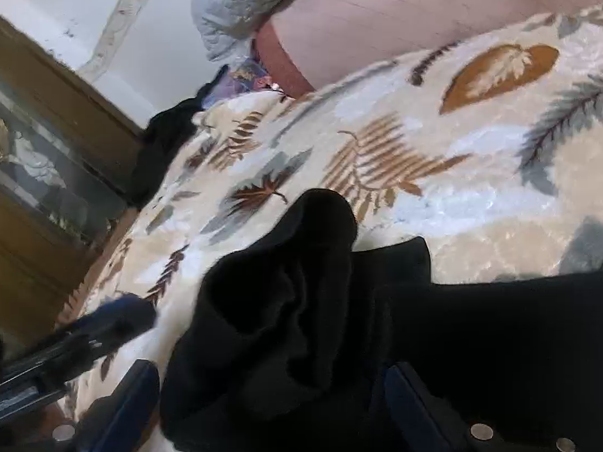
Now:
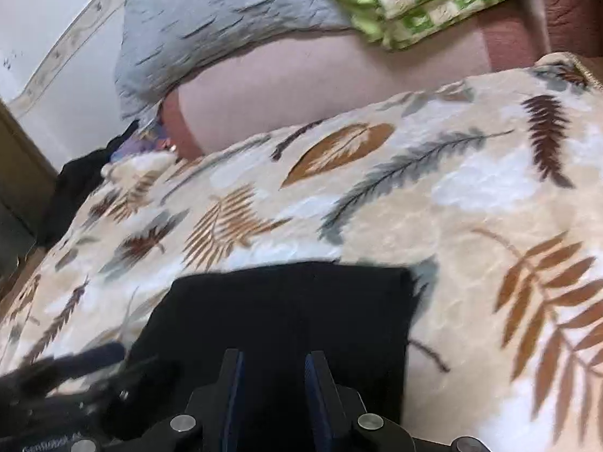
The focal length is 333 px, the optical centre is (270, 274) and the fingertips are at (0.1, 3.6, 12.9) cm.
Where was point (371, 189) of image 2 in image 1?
[566, 121]
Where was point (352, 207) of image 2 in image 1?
[550, 143]
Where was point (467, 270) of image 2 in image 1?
out of view
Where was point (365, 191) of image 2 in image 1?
[560, 123]
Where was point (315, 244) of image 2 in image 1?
[519, 191]
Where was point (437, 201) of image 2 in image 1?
out of view
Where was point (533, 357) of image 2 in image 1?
out of view
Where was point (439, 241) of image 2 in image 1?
out of view
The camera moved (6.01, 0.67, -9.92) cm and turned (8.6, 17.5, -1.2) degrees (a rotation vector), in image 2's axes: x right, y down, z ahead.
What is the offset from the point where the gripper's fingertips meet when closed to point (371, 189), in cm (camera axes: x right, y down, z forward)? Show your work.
In image 1: (566, 121)
Lens distortion: too large to triangulate
Depth by eye ~ 32.6 cm
Right of the camera ~ 10.5 cm
Down from the camera ~ -8.8 cm
Offset = (right, down, depth) - fingertips = (10.5, -8.8, 32.6) - (0.1, 3.6, 12.9) = (10.4, -12.4, 19.7) cm
Is that point where the fingertips would close? no
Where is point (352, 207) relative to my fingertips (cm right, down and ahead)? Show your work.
In image 1: (550, 143)
Lens distortion: too large to triangulate
Depth by eye ~ 32.3 cm
Right of the camera ~ 8.2 cm
Down from the camera ~ -6.8 cm
Offset = (right, down, depth) - fingertips = (8.2, -6.8, 32.3) - (0.1, 3.6, 12.9) = (8.1, -10.4, 19.4) cm
Is that point where the fingertips would close? no
